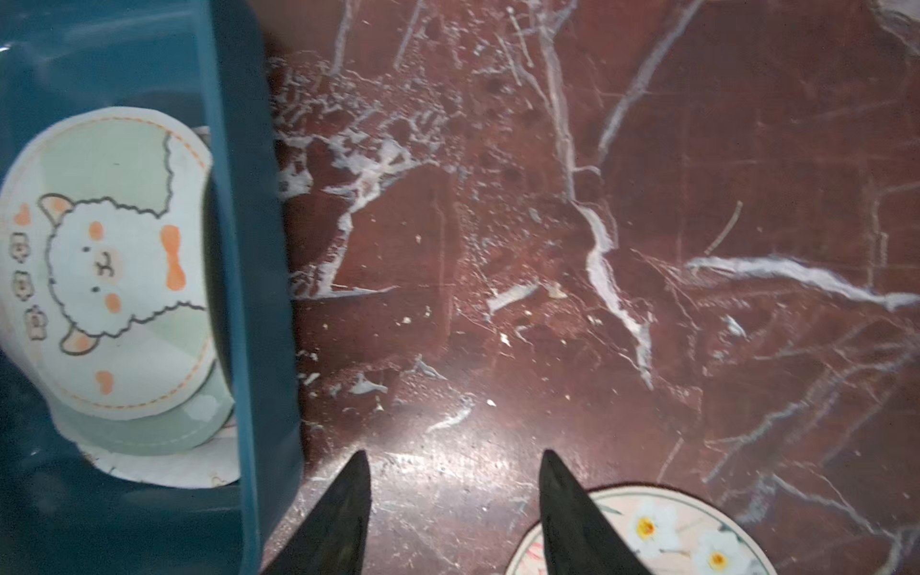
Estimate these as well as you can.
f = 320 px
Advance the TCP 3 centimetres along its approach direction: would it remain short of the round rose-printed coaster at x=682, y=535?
Yes.
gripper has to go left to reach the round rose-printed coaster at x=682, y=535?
No.
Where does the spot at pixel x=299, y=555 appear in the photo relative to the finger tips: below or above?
Below.
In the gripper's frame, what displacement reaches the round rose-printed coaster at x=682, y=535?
14.3 centimetres right; 13.4 centimetres down; 5.3 centimetres forward.
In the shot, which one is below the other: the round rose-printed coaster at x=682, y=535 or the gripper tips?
The round rose-printed coaster at x=682, y=535.
